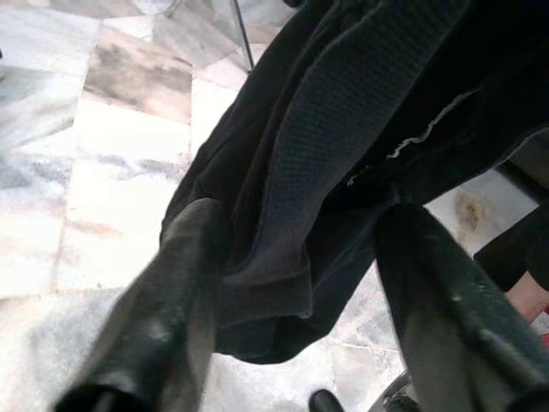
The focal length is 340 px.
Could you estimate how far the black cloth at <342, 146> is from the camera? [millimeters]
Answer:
That's 70 mm.
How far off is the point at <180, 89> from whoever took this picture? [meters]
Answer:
Maybe 1.076 m.
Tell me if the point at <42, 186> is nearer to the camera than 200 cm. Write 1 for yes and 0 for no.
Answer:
1
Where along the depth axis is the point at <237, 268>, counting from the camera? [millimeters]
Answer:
88 mm.
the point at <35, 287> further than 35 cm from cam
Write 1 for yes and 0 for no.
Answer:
1
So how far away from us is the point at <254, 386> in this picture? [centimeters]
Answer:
That's 68.7 cm.
